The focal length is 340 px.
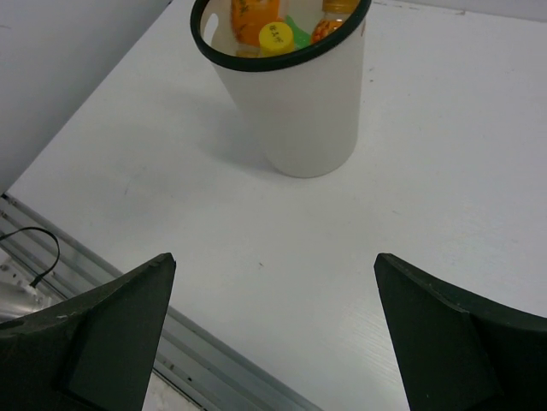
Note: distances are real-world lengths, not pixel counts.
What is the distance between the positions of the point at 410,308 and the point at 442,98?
0.53 m

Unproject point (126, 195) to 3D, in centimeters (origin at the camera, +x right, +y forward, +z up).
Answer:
(-26.7, 59.4, 2.2)

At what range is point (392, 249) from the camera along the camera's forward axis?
17.77 inches

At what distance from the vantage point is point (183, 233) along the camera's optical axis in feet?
1.75

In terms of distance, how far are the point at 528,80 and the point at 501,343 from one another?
608 millimetres

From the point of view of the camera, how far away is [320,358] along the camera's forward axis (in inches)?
16.33

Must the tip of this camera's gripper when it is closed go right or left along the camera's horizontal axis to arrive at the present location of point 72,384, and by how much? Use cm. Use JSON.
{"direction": "left", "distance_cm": 4.5}

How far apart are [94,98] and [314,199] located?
0.56 metres

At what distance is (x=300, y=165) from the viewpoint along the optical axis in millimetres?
493

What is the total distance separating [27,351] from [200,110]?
0.62 metres

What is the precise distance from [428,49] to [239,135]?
1.199ft

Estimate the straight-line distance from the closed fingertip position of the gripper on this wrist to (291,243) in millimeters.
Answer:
340

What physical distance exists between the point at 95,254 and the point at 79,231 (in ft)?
0.21

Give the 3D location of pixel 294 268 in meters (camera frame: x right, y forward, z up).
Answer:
(0.023, 0.470, -0.084)

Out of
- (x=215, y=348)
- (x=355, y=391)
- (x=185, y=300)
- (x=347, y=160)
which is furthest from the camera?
(x=347, y=160)

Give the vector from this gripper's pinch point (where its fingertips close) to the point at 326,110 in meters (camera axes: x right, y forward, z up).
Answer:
(0.059, 0.238, 0.136)

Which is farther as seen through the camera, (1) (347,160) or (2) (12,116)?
(2) (12,116)

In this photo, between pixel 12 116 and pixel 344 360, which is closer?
pixel 344 360

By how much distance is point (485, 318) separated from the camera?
73 millimetres

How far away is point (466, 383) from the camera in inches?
3.06

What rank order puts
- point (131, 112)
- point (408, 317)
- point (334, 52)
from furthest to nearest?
point (131, 112)
point (334, 52)
point (408, 317)

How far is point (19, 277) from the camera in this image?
1.838ft

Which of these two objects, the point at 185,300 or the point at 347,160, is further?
the point at 347,160

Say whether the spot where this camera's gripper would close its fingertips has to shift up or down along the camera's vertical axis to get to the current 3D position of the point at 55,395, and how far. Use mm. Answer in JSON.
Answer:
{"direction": "down", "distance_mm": 17}

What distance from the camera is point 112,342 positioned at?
9.4cm

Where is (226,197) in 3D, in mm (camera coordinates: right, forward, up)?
(-82, 545, 17)

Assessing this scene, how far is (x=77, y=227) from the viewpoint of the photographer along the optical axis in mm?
589
